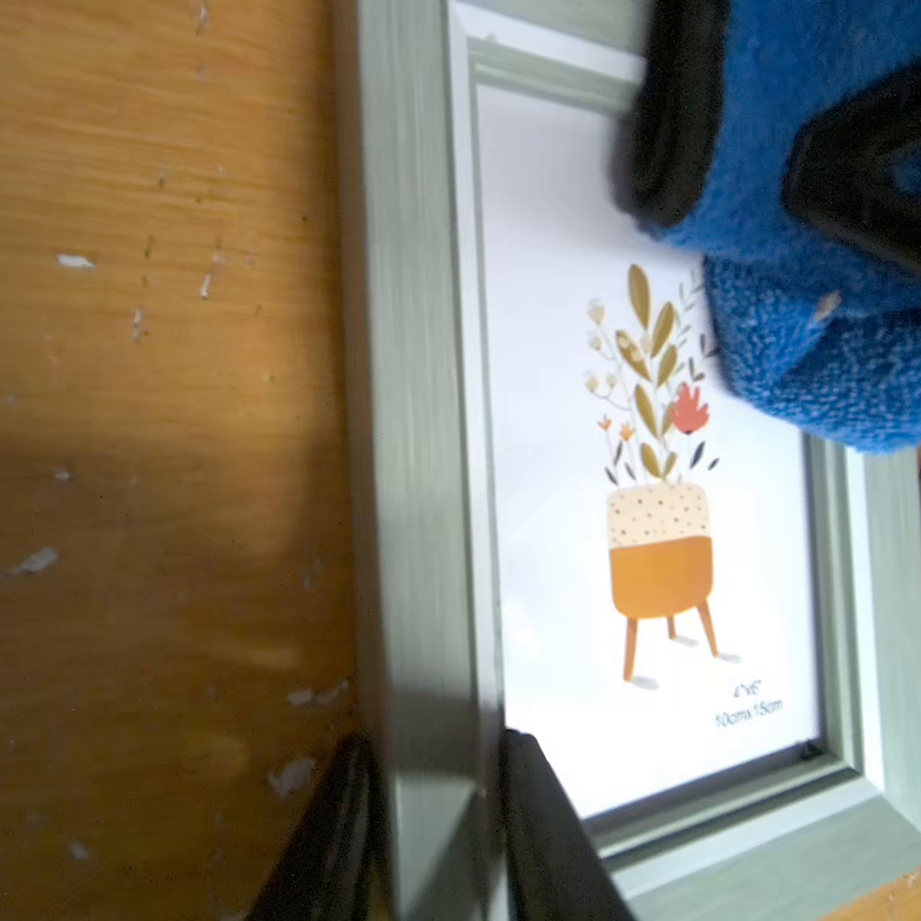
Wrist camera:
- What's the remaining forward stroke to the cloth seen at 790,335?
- 5 centimetres
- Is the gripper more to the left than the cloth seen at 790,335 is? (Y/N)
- Y
